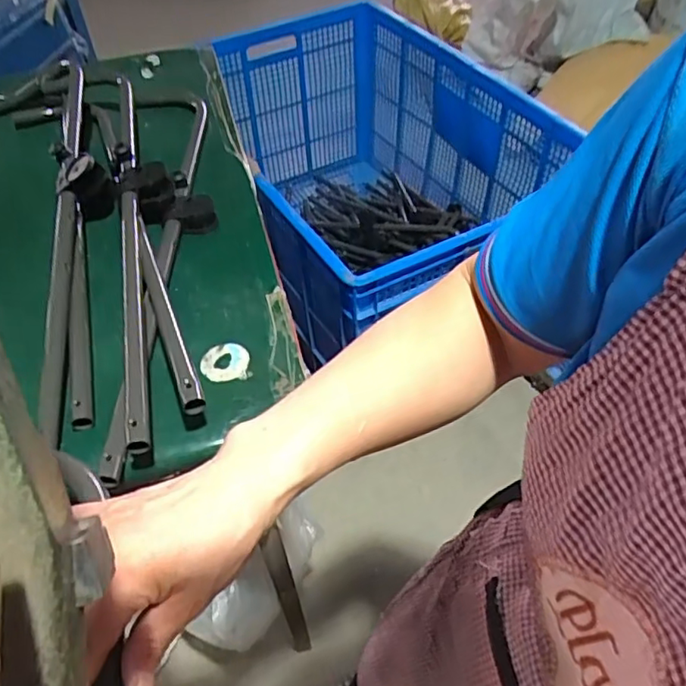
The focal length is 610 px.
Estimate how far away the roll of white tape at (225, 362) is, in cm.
58.1
